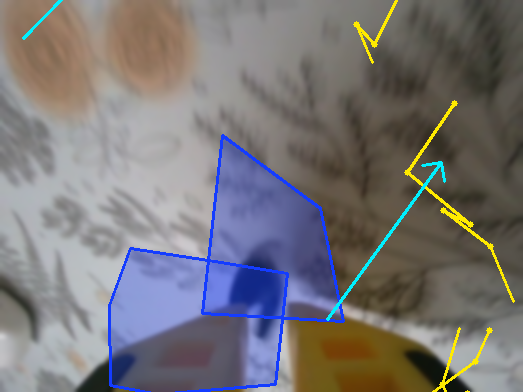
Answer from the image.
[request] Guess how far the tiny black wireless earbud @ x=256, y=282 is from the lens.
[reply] 106 mm.
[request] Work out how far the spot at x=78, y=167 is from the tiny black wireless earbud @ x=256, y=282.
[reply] 80 mm.
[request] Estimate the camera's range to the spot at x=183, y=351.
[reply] 71 mm.
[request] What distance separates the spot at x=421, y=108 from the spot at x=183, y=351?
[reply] 76 mm.
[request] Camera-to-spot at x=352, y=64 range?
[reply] 72 mm.
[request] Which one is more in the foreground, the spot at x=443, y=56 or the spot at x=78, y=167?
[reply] The spot at x=443, y=56.
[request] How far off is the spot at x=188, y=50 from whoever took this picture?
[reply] 86 mm.
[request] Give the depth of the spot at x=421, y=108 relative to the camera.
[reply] 70 mm.
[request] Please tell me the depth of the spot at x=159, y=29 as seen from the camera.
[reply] 87 mm.
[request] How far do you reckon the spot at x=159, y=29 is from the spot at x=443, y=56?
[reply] 71 mm.
